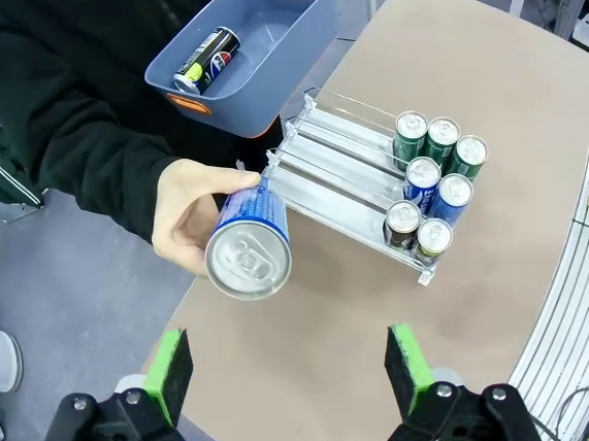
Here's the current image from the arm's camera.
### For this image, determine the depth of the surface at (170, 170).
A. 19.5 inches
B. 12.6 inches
B

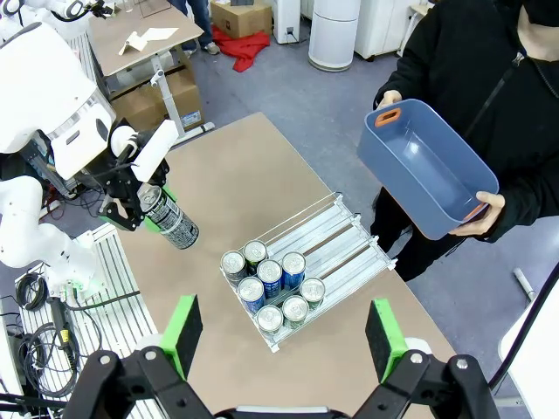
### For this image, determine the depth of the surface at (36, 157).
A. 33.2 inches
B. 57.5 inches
B

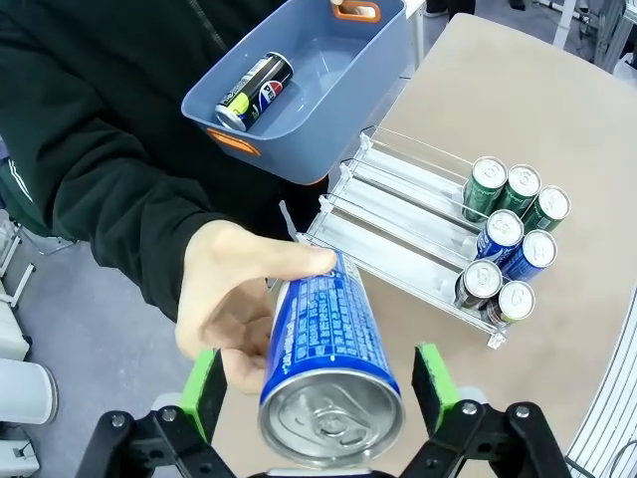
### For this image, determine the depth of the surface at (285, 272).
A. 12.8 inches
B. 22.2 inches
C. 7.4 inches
C

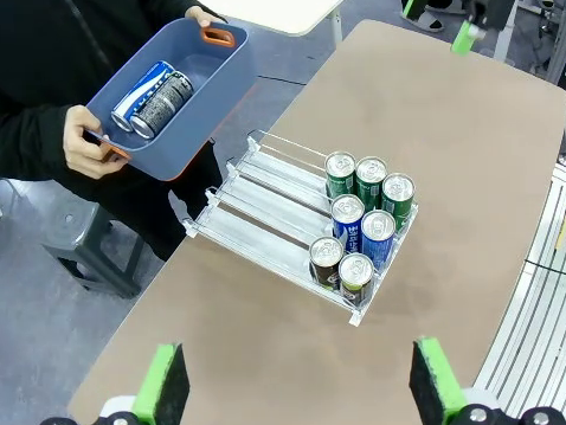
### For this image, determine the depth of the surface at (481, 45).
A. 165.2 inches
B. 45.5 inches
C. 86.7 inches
C

